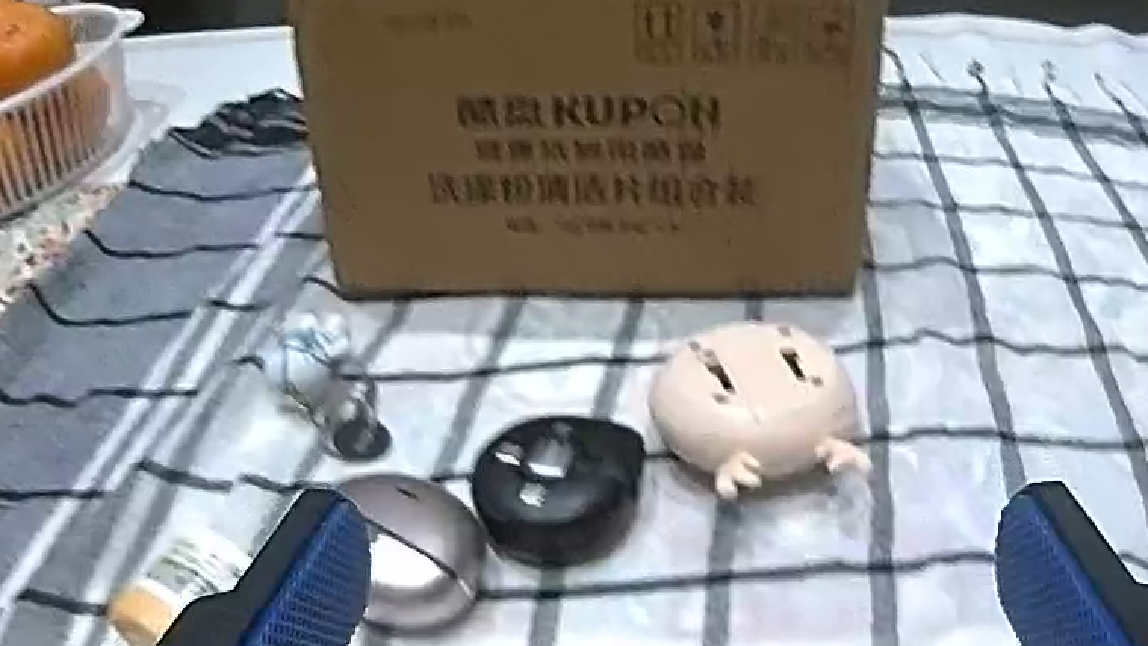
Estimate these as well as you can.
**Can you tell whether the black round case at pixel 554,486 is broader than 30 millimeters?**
yep

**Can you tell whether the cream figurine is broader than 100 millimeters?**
nope

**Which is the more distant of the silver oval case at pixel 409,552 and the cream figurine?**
the cream figurine

